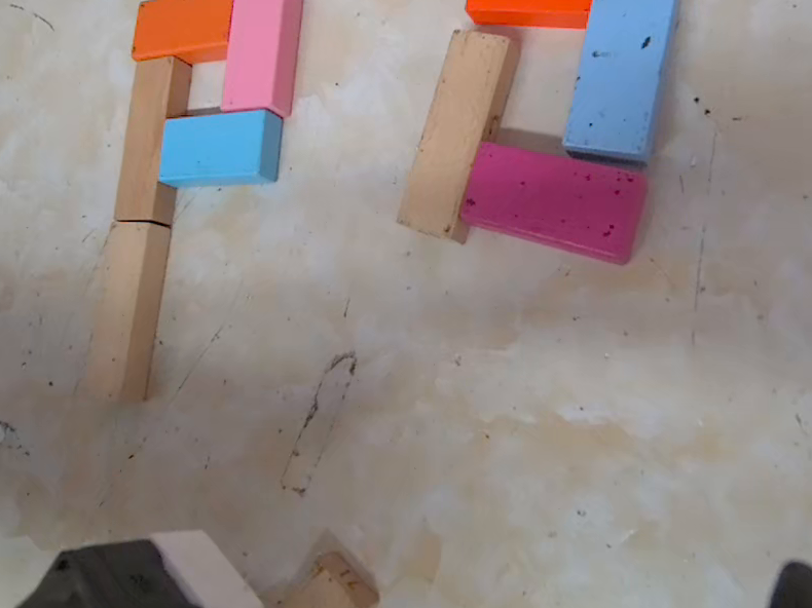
Query: What is the true length of the magenta block at (542, 197), not its size in pixels?
Options: 2.4 inches | 1.0 inches | 3.8 inches | 1.5 inches
Result: 2.4 inches
Query: Identify the one closer to the camera: the light blue block at (219, 150) or the magenta block at (542, 197).
Options: the magenta block | the light blue block
Result: the magenta block
Query: What gripper opening do I need for the magenta block at (542, 197)?
Options: 1.2 inches | 0.6 inches
Result: 1.2 inches
